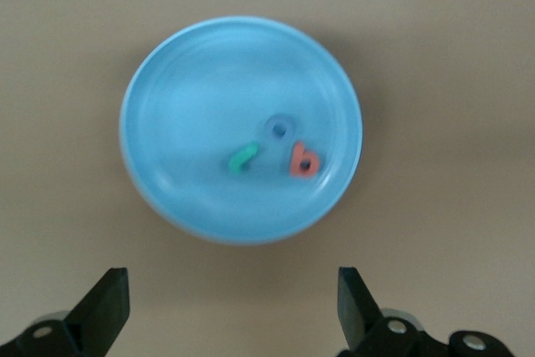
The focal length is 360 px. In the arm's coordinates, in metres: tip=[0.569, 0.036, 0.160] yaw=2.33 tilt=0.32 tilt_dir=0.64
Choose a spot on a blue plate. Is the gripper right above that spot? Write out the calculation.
Blue plate: pixel (240, 122)
Going straight down, the gripper lands at: (251, 140)
Error right in the image ~ -0.009 m
Error up in the image ~ 0.017 m
Image right, in the arm's axes = (cos(yaw), sin(yaw)) = (cos(2.33), sin(2.33)) = (-0.688, 0.725)
Image up, in the arm's axes = (-sin(yaw), cos(yaw)) = (-0.725, -0.688)
Move = error right * image right + error up * image up = -0.009 * (-0.688, 0.725) + 0.017 * (-0.725, -0.688) = (-0.006, -0.018) m
Goal = tip + move = (0.569, 0.036) + (-0.006, -0.018) = (0.563, 0.018) m
Length of the move = sqrt((-0.006)**2 + (-0.018)**2) = 0.019 m
Lined up (within 0.02 m)? 0.019 < 0.02, so yes
